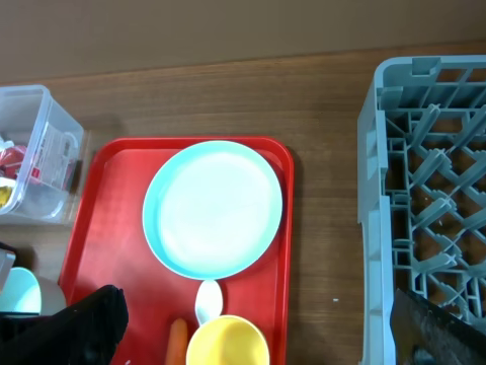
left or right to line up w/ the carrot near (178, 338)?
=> Confirmed: left.
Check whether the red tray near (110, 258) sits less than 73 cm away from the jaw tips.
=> Yes.
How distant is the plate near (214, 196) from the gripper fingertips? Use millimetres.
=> The gap is 354 mm.
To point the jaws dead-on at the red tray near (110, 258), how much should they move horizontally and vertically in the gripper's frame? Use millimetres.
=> The gripper should go 196 mm left and 205 mm down.
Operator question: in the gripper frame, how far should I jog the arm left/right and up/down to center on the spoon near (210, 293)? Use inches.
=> In the gripper's frame, pointing the fingers straight at the spoon near (210, 293) calls for a shift of 2.2 in left and 8.4 in down.
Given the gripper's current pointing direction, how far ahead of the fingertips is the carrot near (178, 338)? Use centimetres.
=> About 19.3 cm.
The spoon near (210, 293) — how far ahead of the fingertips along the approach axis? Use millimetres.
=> About 229 mm, forward only.
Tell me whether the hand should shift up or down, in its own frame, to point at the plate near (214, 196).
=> In the tool frame, the vertical direction toward the plate near (214, 196) is down.
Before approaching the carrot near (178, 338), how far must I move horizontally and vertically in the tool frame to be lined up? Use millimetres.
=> The sideways and vertical offset from the gripper's axis to the carrot near (178, 338) is 88 mm left and 246 mm down.
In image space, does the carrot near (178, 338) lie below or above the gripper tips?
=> The carrot near (178, 338) appears below the gripper tips in the photo.
